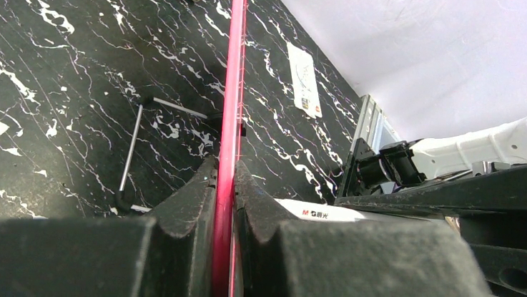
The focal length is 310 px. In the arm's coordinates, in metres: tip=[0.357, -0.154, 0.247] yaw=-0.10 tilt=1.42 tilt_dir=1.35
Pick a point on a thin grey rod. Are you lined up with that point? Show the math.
Thin grey rod: pixel (131, 147)
Where the gripper would land if lowered straight down: (84, 233)
Gap right in the picture ≈ 0.034 m
Gap up in the picture ≈ 0.105 m
Picture right, in the arm's axes = (cos(yaw), sin(yaw)) = (cos(-0.10), sin(-0.10)) = (0.995, -0.100)
Picture up, in the arm's axes = (-sin(yaw), cos(yaw)) = (0.100, 0.995)
Move = gap right × picture right + gap up × picture up = 0.034 × (0.995, -0.100) + 0.105 × (0.100, 0.995) = (0.044, 0.101) m
New position = tip + move = (0.357, -0.154) + (0.044, 0.101) = (0.401, -0.053) m
Length of the move = √(0.044² + 0.101²) = 0.110 m
Lined up (within 0.02 m)? 0.110 ≥ 0.02, so no
